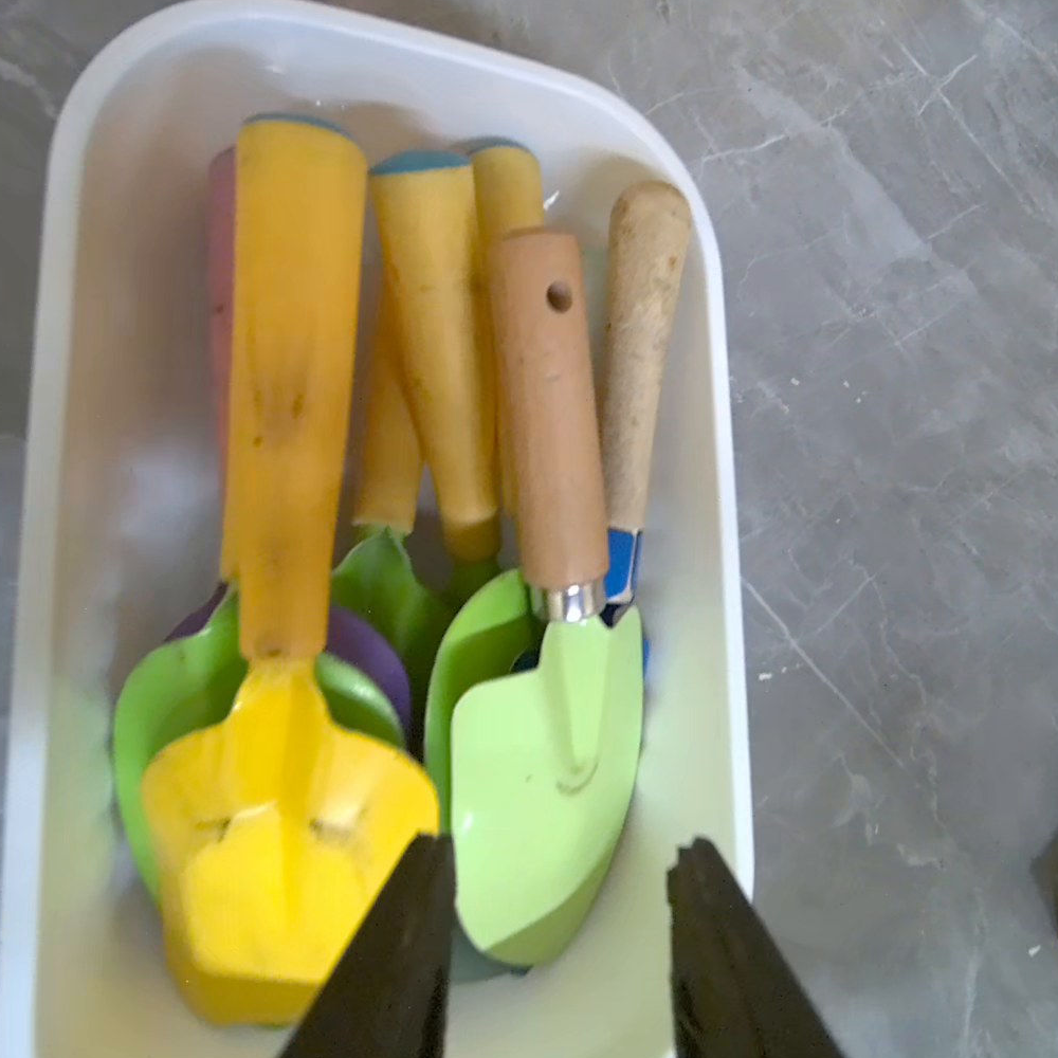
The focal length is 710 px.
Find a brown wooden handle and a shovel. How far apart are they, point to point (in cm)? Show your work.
Brown wooden handle: at (540, 287), depth ≈ 16.3 cm
Shovel: at (547, 731), depth ≈ 17.7 cm
Gap across the image ≈ 10.0 cm
Depth gap = 17.7 - 16.3 = 1.4 cm
Total distance = √(gap across the image² + depth gap²) = √(10.0² + 1.4²) = 10.1 cm
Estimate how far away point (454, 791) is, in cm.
16.6
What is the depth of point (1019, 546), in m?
0.344
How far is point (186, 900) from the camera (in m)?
0.157
